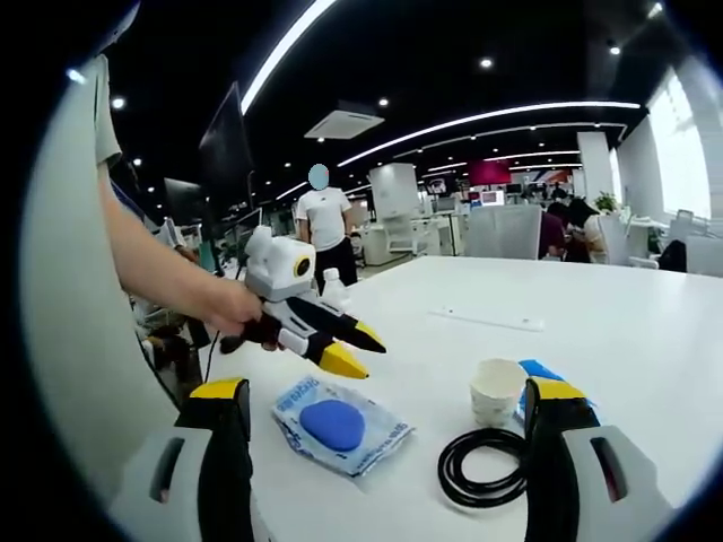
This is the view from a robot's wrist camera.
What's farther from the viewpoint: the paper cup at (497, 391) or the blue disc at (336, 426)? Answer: The blue disc, it's more distant.
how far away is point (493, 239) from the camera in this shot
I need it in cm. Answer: I'd say 112.5 centimetres.
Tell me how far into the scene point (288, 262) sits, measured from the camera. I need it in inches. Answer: 9.6 inches, roughly.
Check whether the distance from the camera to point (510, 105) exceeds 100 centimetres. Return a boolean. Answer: true
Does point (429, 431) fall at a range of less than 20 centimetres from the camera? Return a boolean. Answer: false
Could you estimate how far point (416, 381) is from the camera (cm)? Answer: 37.7 centimetres from the camera.
